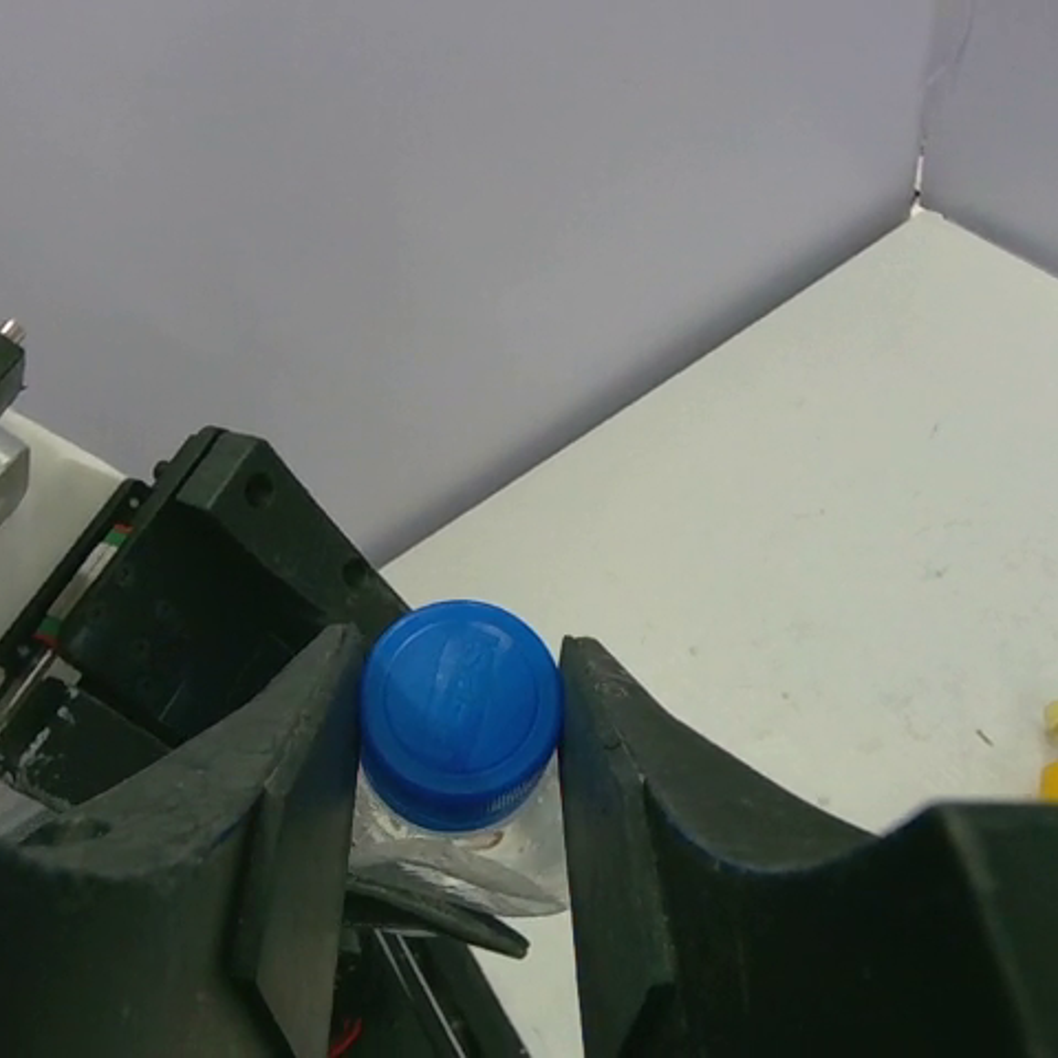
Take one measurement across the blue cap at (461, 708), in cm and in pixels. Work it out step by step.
Real size ≈ 3.1 cm
Opposite edges: (461, 600), (461, 829)
Size in pixels = 829 - 600 = 229 px
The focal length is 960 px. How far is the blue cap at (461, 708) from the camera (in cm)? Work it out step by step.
Depth = focal length * real size / size in pixels = 960 * 3.1 / 229 = 13.0 cm
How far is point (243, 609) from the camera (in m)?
0.228
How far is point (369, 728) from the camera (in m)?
0.128
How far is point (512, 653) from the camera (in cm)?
13.1
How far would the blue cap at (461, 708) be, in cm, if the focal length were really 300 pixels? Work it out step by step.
Depth = focal length * real size / size in pixels = 300 * 3.1 / 229 = 4.1 cm
